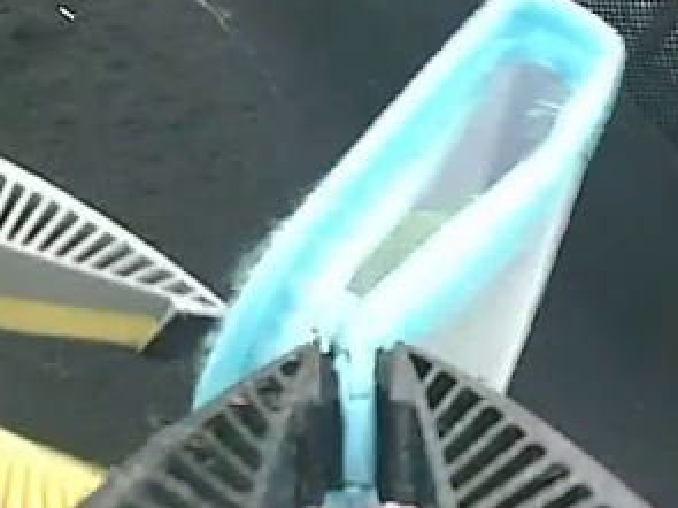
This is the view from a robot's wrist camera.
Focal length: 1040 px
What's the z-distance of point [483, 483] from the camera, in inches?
4.0 in
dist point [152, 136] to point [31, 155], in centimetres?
4.6 cm
